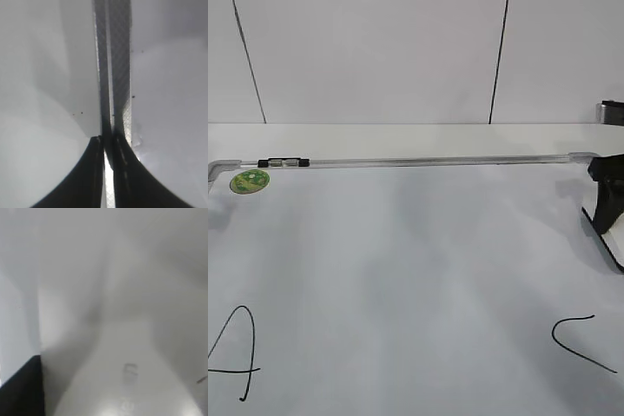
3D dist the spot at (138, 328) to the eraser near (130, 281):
1.4 centimeters
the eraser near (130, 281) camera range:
9.0 centimeters
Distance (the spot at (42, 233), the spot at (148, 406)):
6.3 centimeters
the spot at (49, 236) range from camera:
9.2 centimeters
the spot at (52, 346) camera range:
10.0 centimeters
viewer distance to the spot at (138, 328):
9.3 centimeters
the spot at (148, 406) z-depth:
10.3 centimeters
